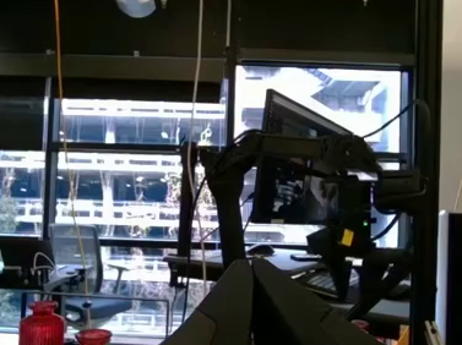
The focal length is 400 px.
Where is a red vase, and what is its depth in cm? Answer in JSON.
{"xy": [42, 328], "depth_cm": 41.1}
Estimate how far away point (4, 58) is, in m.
3.120
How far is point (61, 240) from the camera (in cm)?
319.4
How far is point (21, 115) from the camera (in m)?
3.171
